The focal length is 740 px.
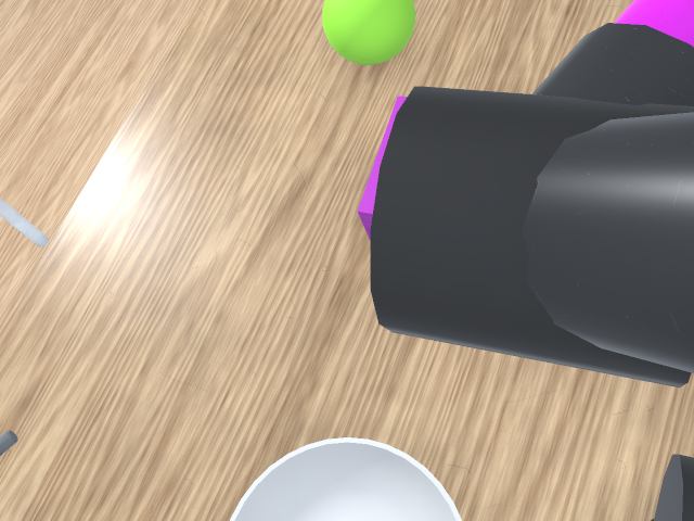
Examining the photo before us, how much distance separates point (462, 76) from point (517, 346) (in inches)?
14.92

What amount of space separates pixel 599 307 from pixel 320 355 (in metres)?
0.314

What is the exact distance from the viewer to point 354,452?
0.448m

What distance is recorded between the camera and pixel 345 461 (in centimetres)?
45.3

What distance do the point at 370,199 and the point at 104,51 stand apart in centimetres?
161.3

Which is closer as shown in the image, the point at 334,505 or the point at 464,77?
the point at 334,505

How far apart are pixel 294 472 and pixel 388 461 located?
0.195ft

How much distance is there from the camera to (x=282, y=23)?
67.2 cm

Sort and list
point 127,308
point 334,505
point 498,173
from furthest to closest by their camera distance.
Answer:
point 127,308, point 334,505, point 498,173

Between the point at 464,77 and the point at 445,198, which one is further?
the point at 464,77

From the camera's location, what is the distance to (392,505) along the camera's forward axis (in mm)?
448

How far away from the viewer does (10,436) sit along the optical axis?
1.737 feet

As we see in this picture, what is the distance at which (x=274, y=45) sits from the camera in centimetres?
66.2

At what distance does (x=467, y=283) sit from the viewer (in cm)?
24.9

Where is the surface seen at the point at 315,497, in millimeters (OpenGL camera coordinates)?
(-20, -148, -459)

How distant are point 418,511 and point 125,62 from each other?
1.664 metres

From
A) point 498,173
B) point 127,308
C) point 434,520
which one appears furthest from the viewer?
point 127,308

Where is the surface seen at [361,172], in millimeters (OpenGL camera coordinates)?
(11, 69, -575)

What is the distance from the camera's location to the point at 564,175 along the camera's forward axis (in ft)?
0.746

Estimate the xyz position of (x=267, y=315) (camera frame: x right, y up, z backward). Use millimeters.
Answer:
(-58, -40, -537)

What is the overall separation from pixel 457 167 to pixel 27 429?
1.407 feet

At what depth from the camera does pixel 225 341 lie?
21.07 inches

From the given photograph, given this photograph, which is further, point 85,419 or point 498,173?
point 85,419
